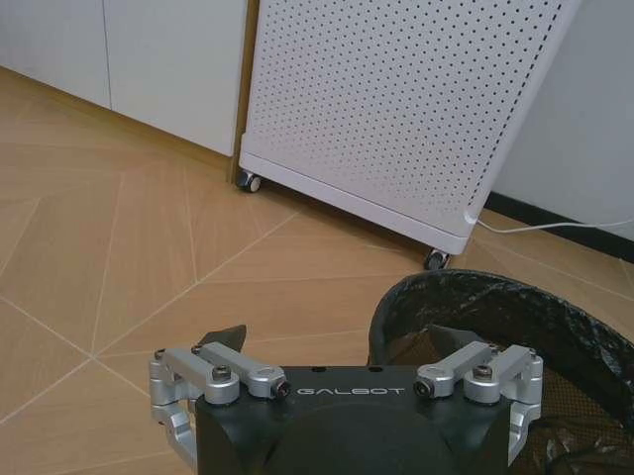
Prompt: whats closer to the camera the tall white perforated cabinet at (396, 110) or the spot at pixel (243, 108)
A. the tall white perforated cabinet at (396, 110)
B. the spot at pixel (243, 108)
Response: A

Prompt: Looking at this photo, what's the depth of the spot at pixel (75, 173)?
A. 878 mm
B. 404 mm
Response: A

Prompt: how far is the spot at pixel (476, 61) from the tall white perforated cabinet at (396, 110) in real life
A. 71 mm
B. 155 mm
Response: B

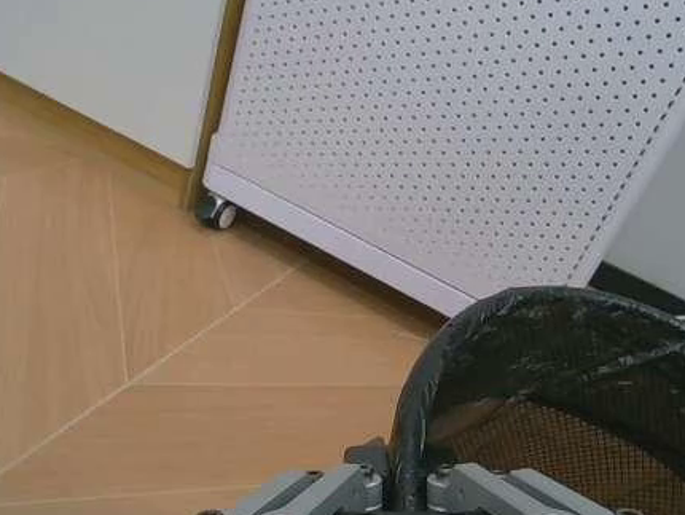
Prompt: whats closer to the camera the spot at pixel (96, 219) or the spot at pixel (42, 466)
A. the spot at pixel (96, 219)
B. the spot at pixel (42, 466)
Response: B

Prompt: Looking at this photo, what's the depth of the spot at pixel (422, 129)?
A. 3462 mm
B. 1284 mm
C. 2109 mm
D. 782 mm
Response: D

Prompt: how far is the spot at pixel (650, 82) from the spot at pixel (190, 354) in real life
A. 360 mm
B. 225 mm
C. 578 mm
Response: C

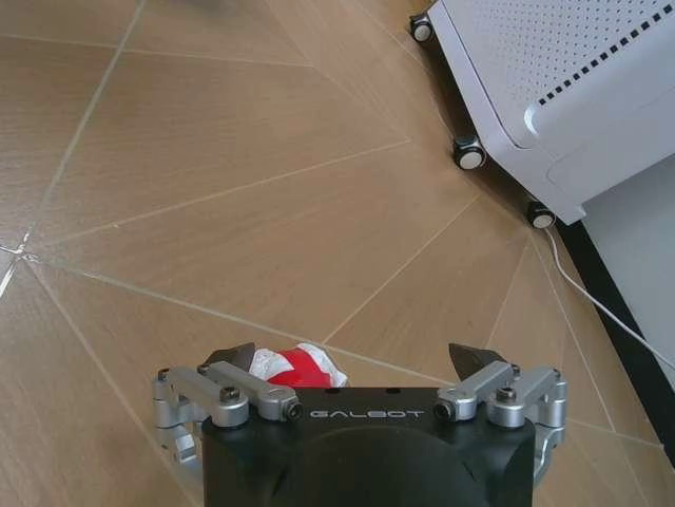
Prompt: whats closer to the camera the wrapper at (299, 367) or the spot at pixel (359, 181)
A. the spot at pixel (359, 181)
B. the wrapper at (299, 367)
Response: B

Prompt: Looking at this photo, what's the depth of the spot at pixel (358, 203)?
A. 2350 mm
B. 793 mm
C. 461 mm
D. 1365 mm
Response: C

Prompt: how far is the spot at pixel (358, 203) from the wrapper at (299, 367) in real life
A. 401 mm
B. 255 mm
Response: B

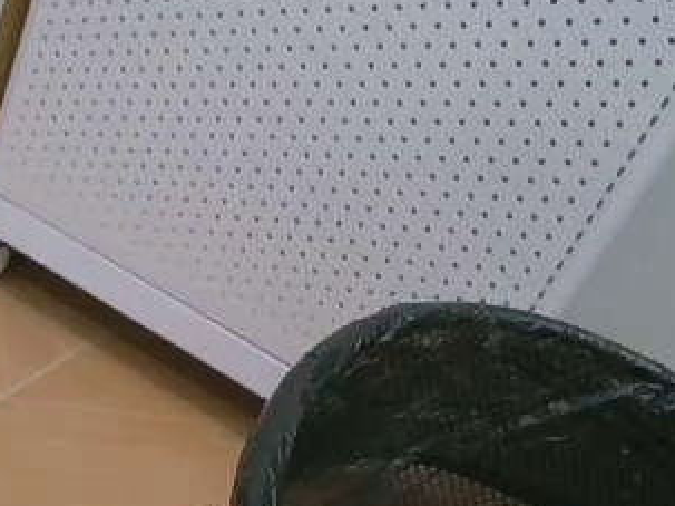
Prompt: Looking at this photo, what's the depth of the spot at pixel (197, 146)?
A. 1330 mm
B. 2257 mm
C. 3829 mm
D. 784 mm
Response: D

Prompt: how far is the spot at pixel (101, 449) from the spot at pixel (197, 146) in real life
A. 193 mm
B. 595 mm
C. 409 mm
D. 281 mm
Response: D

